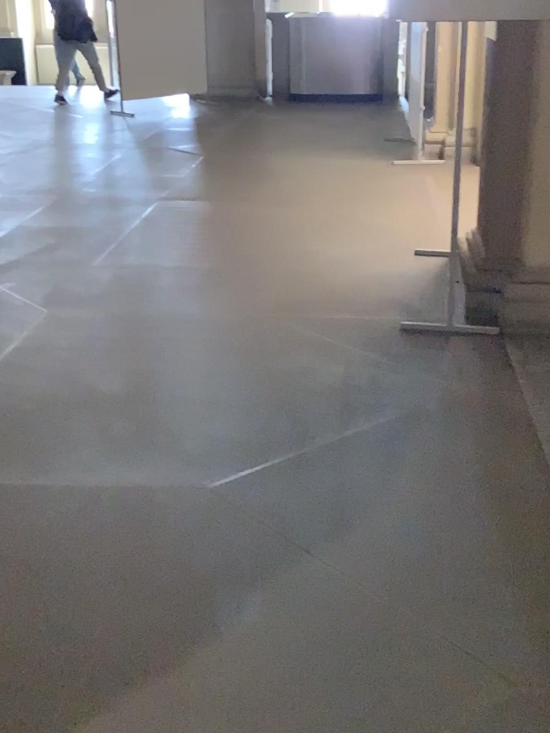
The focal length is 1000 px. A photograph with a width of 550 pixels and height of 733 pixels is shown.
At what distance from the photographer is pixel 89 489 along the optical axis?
3.02m

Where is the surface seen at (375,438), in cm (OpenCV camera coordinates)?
(33, 24, 331)

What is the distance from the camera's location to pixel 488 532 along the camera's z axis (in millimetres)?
2759

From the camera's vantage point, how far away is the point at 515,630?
2.35 m

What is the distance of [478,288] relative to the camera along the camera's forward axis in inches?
170

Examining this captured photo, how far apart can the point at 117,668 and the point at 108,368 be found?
180 centimetres

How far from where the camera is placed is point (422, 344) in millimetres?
4080

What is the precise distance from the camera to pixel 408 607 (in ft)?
8.05

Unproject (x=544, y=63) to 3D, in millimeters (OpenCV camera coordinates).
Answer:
(1080, -1214, 3911)

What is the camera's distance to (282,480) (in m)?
3.06

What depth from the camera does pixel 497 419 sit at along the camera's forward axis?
3432 millimetres

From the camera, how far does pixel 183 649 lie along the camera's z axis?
7.63 ft

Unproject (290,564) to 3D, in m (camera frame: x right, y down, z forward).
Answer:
(0.04, 0.52, 2.64)

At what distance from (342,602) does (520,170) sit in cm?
233
